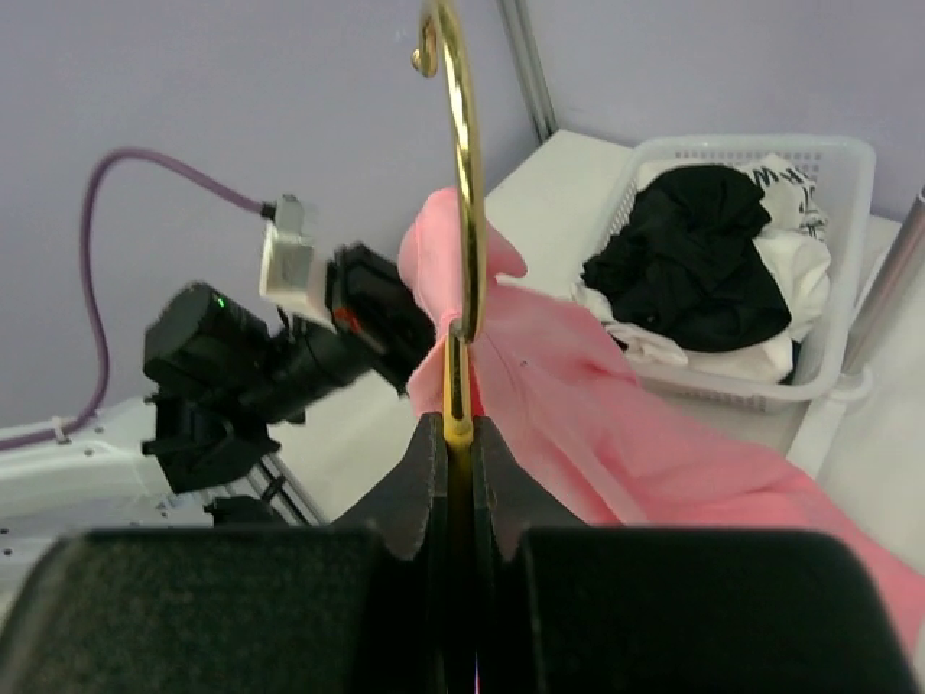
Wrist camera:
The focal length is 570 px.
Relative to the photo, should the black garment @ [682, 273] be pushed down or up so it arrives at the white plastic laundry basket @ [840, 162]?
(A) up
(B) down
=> A
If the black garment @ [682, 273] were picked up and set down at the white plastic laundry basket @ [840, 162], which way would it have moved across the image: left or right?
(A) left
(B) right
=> B
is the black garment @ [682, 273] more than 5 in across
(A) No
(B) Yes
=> B
